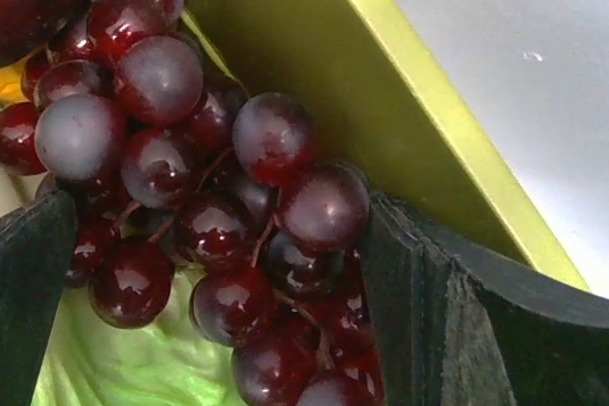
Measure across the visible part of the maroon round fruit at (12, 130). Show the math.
Real size ≈ 1.7 cm
Edge pixels: (10, 106), (18, 173)
Apparent size = sqrt((18 - 10)^2 + (173 - 106)^2) = 67 px
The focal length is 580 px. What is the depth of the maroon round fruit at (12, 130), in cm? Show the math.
Distance from the camera = focal length * real size / apparent size = 580 * 1.7 / 67 = 14.7 cm
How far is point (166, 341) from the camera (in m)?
0.165
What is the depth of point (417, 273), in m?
0.101
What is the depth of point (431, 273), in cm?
9.4
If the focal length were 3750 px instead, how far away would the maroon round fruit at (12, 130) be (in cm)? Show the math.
Distance from the camera = focal length * real size / apparent size = 3750 * 1.7 / 67 = 95.1 cm
